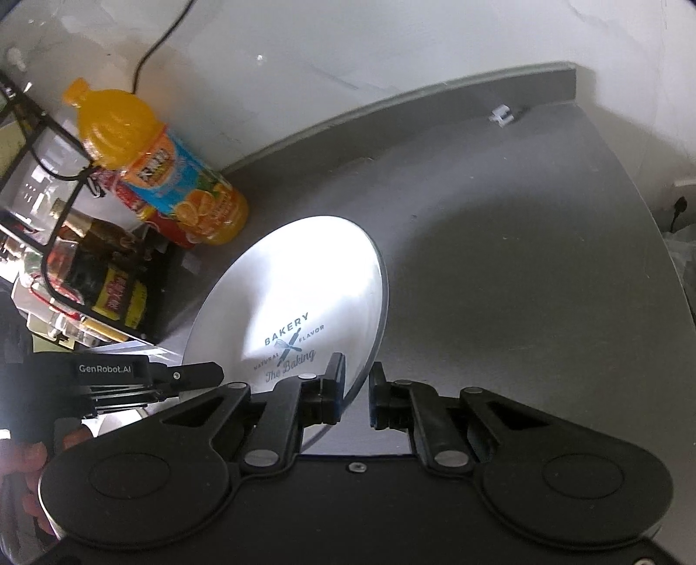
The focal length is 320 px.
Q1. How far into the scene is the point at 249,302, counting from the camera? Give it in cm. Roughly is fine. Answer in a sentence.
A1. In camera coordinates, the point at 249,302 has a depth of 21 cm.

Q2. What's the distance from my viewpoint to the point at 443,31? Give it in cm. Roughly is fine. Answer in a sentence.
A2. The distance between the lens and the point at 443,31 is 23 cm.

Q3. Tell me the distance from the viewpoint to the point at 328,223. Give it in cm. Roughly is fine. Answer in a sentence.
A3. Along the camera's viewing axis, the point at 328,223 is 18 cm out.

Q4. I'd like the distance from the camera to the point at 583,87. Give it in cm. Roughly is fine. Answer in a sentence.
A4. From the viewpoint of this photo, the point at 583,87 is 26 cm away.

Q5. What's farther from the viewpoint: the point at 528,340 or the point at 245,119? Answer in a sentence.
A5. Comparing the point at 245,119 and the point at 528,340, the more distant object is the point at 245,119.

